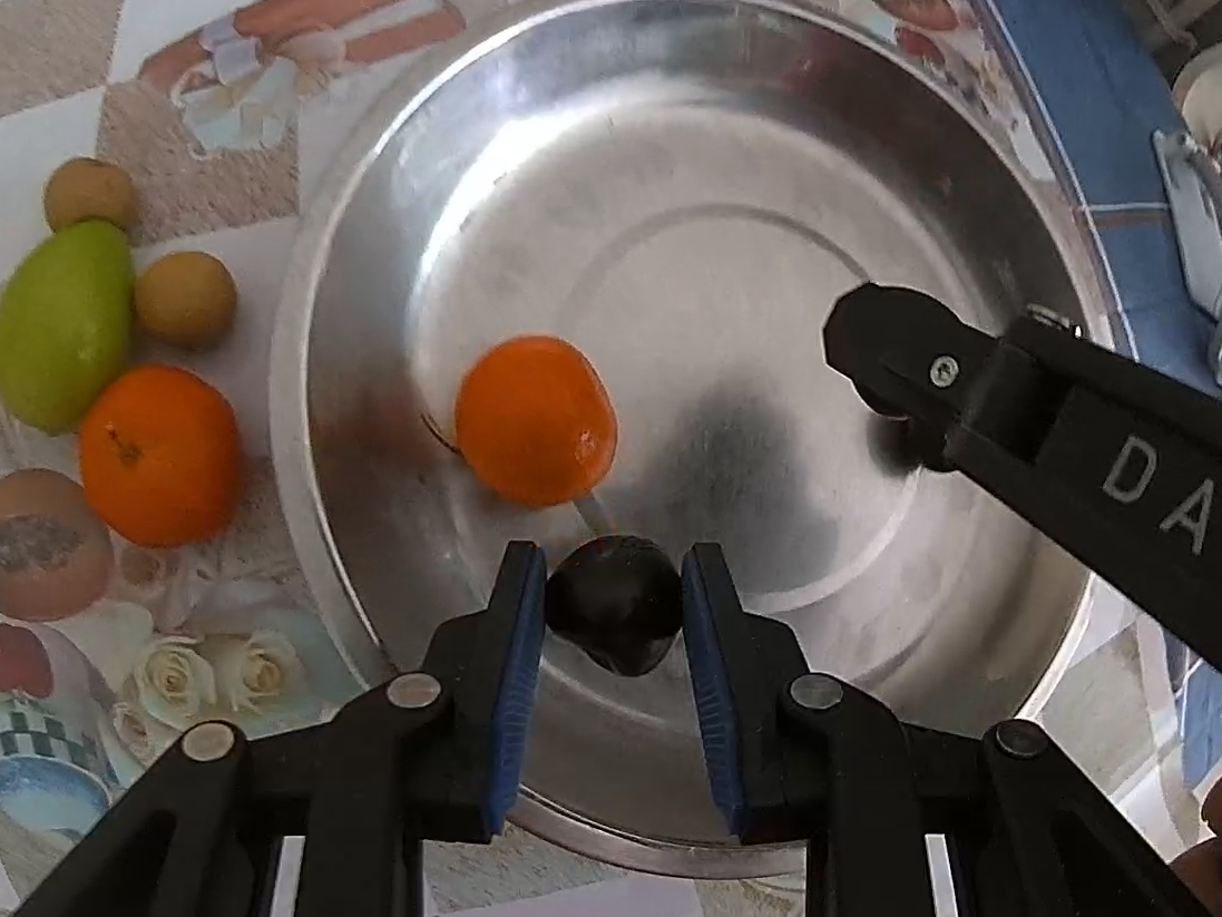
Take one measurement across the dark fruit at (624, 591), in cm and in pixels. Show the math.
Physical size ≈ 2.4 cm
Endpoints: (581, 652), (657, 546)
Size in the image = √((657 − 581)² + (652 − 546)²) = 130 px
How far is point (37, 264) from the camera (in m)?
0.12
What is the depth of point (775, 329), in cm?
18.9
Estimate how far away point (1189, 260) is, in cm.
25.8
